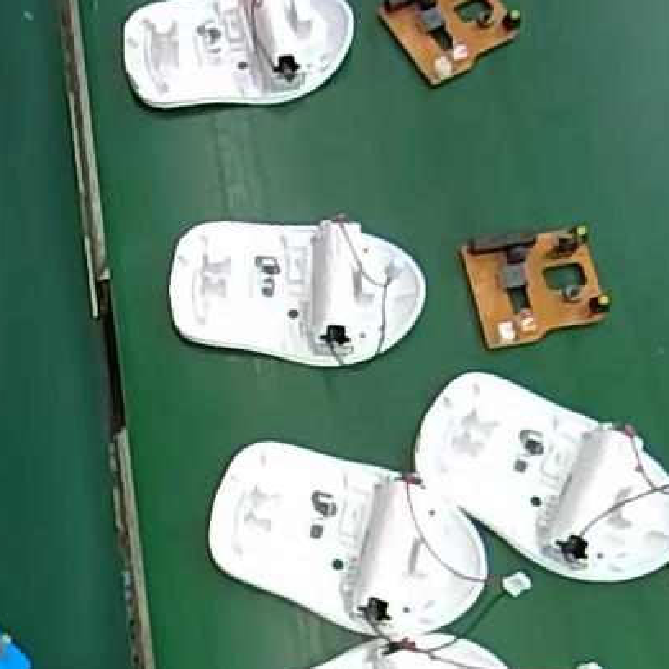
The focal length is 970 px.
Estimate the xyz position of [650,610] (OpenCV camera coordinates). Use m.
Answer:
(0.114, 0.101, 0.366)

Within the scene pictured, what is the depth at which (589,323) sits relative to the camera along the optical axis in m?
0.404

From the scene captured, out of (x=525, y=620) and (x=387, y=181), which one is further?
(x=387, y=181)

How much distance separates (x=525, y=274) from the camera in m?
0.403

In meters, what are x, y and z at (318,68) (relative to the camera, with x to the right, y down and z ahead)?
(-0.008, -0.116, 0.431)

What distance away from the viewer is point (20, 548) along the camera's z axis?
387 millimetres

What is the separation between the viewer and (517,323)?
39.7cm

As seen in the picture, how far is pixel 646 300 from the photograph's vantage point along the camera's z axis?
0.410m

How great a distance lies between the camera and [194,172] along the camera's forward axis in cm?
40.5

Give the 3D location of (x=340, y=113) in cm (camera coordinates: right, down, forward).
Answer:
(0.2, -9.5, 42.7)

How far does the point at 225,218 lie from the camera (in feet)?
1.310

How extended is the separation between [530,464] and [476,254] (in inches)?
3.46

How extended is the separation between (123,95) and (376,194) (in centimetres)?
11.9

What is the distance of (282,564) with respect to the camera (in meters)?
0.352

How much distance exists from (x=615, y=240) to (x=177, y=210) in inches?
7.06

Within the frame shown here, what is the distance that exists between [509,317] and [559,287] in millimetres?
26

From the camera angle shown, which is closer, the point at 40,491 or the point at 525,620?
the point at 525,620

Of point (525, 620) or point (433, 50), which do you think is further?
point (433, 50)

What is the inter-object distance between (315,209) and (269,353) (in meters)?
0.064

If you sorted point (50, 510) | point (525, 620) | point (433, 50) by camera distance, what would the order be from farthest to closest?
point (433, 50) > point (50, 510) > point (525, 620)

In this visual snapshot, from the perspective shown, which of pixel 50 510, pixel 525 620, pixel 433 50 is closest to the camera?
pixel 525 620

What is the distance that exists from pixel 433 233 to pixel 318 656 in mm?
174

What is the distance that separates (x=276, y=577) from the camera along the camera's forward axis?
35.0 cm
